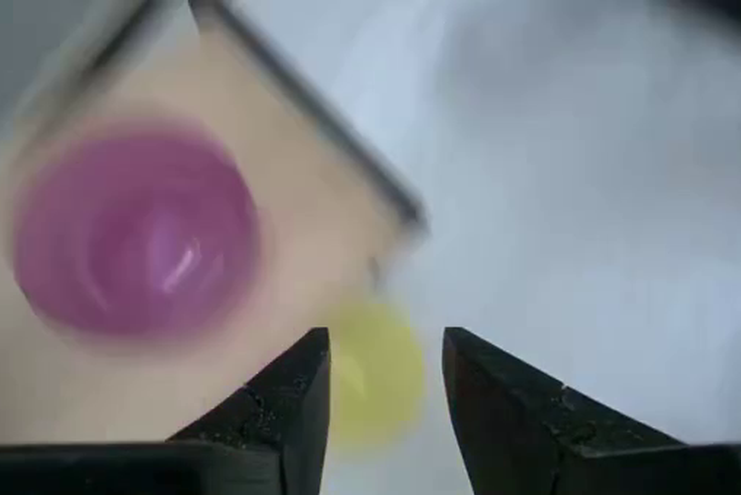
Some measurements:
The Euclidean distance from the gripper fingertips to the yellow bowl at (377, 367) is 383 mm.
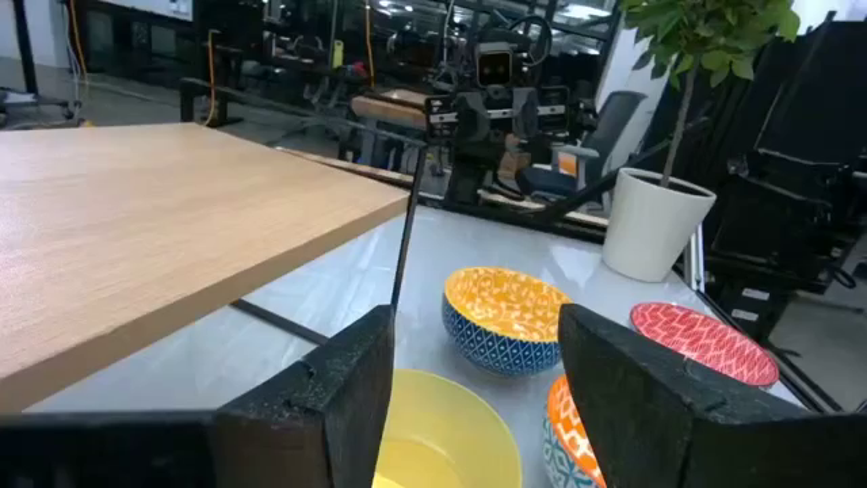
The Euclidean distance from the gripper fingertips to the yellow bowl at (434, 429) is 209 mm.
